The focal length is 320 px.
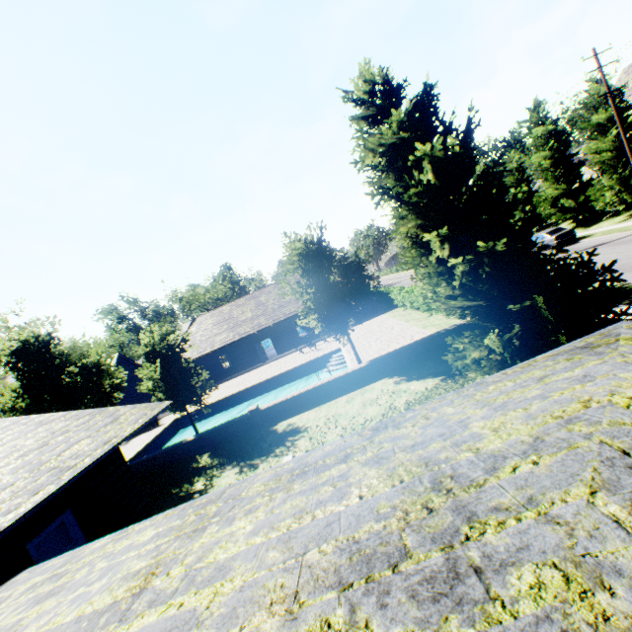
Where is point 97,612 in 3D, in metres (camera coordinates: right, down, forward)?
(-1.52, 2.06, 2.19)

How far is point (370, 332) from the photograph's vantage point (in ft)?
83.9

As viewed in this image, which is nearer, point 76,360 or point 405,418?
point 405,418

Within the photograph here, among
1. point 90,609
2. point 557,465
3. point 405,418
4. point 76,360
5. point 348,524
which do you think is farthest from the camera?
point 76,360

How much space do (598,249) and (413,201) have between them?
18969 millimetres

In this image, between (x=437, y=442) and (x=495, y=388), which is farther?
(x=495, y=388)

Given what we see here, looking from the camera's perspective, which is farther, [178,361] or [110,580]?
[178,361]

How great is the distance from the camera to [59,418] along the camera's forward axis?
902 cm

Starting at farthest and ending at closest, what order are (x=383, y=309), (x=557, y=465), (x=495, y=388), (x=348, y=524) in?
1. (x=383, y=309)
2. (x=495, y=388)
3. (x=348, y=524)
4. (x=557, y=465)

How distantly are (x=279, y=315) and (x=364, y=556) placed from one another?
33623mm

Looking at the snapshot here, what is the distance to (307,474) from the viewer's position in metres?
3.15

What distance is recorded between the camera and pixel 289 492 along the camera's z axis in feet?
9.46

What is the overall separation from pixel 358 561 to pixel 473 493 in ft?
2.35

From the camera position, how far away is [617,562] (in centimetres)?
108

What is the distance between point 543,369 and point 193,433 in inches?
1058

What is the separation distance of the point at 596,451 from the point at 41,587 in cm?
494

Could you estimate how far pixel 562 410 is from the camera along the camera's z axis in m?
2.24

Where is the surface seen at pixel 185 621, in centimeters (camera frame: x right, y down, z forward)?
(-70, 164, 170)

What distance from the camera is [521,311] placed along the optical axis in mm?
8312

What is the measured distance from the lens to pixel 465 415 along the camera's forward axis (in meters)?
2.92

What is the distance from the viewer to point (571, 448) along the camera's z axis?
176cm

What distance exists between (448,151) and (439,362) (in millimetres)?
8014

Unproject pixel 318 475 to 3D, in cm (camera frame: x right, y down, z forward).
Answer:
(2, 151, 300)
